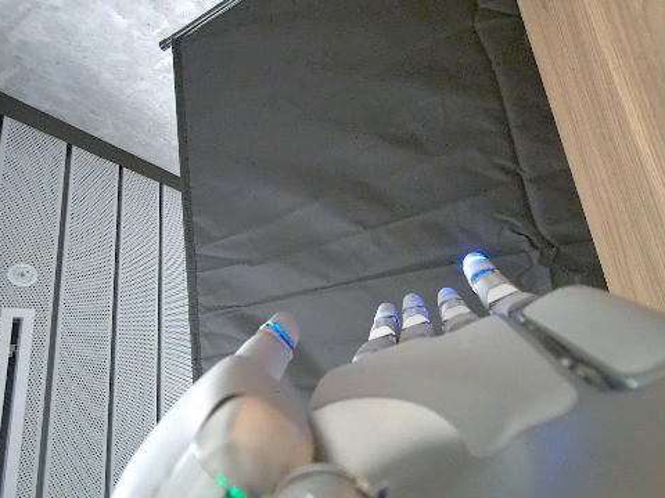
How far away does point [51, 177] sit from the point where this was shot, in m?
Close to 1.22 m.

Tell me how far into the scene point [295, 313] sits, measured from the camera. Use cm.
About 65 cm from the camera.

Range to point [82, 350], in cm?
About 117 cm.

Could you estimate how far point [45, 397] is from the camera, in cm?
Maybe 105 cm.

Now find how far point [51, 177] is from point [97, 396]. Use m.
Around 0.77 m, point to point.

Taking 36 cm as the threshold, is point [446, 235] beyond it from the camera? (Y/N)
Y

